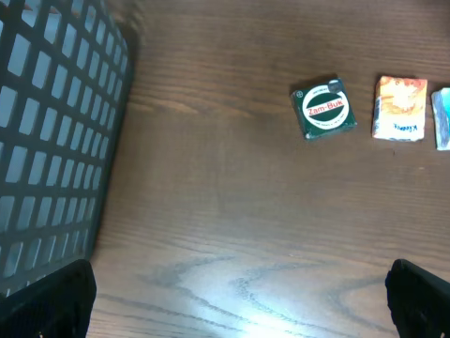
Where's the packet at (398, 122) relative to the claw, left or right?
right

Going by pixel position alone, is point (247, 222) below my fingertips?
no

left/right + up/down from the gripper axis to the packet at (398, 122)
right 193 mm, then down 36 mm

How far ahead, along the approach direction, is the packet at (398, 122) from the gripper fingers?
279 mm

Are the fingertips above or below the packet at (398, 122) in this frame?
below

